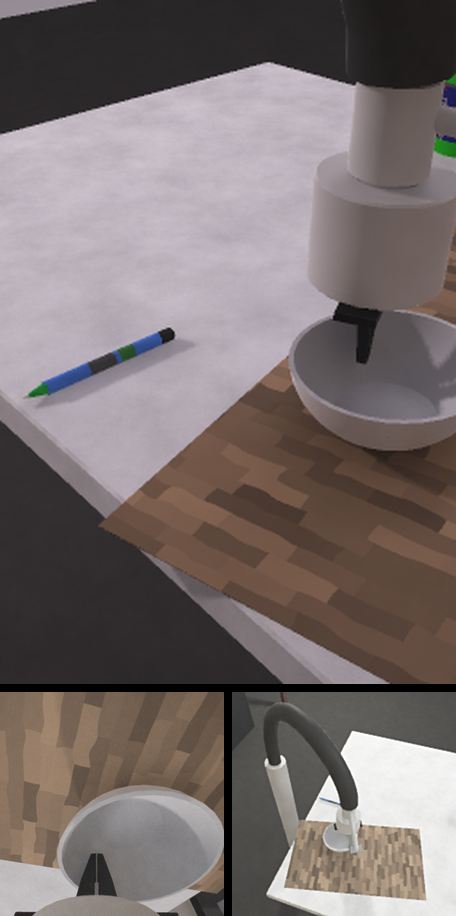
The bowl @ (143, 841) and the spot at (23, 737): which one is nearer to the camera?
the spot at (23, 737)
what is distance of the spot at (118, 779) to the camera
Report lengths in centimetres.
12.5 centimeters
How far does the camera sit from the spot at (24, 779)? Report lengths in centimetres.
11.7 centimeters
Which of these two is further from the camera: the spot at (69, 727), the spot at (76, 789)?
the spot at (76, 789)
